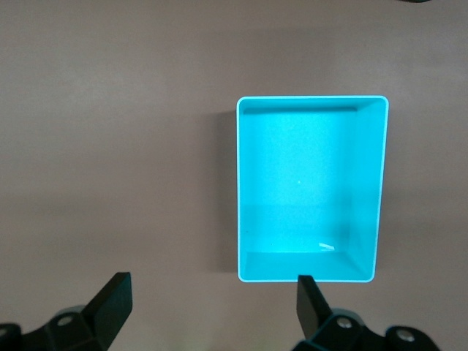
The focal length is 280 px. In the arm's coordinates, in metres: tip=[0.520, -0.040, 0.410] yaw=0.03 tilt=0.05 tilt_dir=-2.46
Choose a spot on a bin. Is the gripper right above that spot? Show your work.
Bin: at (368, 109)
Where the gripper would land: (235, 184)
Offset right in the picture ~ 0.231 m
Offset up in the picture ~ 0.122 m
Picture right, in the arm's axes = (cos(yaw), sin(yaw)) = (cos(0.03), sin(0.03)) = (1.000, 0.030)
Picture up, in the arm's axes = (-sin(yaw), cos(yaw)) = (-0.030, 1.000)
Move = offset right * picture right + offset up * picture up = 0.231 * (1.000, 0.030) + 0.122 * (-0.030, 1.000) = (0.227, 0.129) m
Target = tip + move = (0.520, -0.040) + (0.227, 0.129) = (0.747, 0.089) m
Length of the move = sqrt(0.227**2 + 0.129**2) = 0.261 m
Lined up (within 0.02 m)? 0.261 >= 0.02, so no
